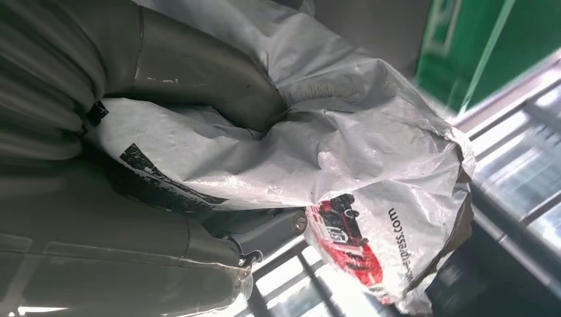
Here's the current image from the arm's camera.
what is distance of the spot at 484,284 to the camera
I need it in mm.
278 millimetres
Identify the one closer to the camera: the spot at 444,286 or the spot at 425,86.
The spot at 444,286
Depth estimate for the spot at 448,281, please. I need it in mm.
287 millimetres
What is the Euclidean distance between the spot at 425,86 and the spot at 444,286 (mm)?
390 millimetres
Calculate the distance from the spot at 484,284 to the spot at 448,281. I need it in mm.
32 millimetres
